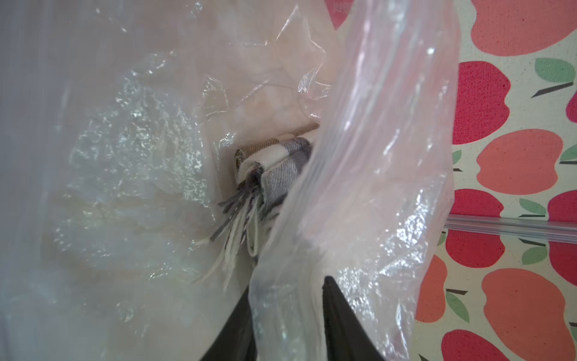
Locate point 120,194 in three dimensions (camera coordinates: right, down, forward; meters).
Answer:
(-0.121, 0.012, 0.145)

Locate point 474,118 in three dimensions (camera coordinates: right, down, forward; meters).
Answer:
(0.368, -0.108, 0.397)

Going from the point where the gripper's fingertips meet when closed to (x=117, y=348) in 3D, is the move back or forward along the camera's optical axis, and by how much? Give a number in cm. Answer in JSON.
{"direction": "forward", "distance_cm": 4.7}

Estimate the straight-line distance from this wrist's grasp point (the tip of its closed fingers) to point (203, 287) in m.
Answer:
0.134

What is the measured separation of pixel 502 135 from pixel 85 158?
61.8 cm

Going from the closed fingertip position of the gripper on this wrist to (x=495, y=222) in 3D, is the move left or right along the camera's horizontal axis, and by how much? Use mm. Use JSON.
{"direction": "right", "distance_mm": 533}

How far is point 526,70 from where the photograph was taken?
30.8cm

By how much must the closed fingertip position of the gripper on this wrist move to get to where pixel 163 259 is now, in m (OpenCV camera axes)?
(-0.103, 0.012, 0.071)

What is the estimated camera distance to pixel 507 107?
1.172 ft

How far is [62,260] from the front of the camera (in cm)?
12.4

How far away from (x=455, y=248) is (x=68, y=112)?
0.791 m

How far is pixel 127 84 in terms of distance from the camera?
151mm

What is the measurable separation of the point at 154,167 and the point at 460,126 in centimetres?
54.5

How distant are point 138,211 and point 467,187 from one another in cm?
68.5

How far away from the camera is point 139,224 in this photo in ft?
0.506

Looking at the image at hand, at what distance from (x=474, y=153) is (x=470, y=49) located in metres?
0.232

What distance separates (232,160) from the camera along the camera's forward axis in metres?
0.213

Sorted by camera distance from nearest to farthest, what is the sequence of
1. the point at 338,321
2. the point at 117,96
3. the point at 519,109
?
the point at 338,321
the point at 117,96
the point at 519,109

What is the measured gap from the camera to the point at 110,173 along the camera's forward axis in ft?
0.465

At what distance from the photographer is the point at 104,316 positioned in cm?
13.8

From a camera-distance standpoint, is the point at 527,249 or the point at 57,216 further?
the point at 527,249

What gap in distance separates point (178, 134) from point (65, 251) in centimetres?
10.3

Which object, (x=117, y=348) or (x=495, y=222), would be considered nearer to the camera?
(x=117, y=348)

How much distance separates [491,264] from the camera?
0.526 metres

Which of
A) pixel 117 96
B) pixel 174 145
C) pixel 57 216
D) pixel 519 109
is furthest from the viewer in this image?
pixel 519 109

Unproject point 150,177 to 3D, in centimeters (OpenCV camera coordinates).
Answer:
(-10.9, 0.0, 16.1)

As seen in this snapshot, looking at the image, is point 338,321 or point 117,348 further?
point 117,348
